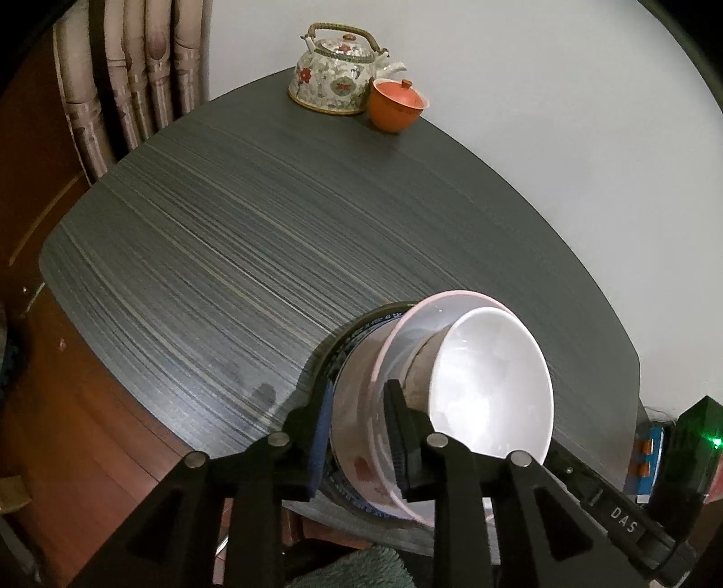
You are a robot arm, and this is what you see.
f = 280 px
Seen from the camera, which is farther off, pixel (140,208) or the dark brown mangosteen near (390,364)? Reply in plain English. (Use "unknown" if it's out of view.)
unknown

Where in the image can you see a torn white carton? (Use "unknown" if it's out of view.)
unknown

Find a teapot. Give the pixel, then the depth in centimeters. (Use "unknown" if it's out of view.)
(336,75), 28.6cm

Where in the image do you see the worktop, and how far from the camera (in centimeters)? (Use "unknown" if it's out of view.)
(280,235), 26.4cm

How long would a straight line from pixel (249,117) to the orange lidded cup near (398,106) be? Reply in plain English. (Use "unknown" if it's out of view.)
The vector from pixel (249,117) to the orange lidded cup near (398,106) has a length of 21.2cm.

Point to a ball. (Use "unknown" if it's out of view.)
unknown

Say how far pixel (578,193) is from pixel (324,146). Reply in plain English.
Measured in 3D, the distance from pixel (578,193) to pixel (324,146) is 46.1cm.

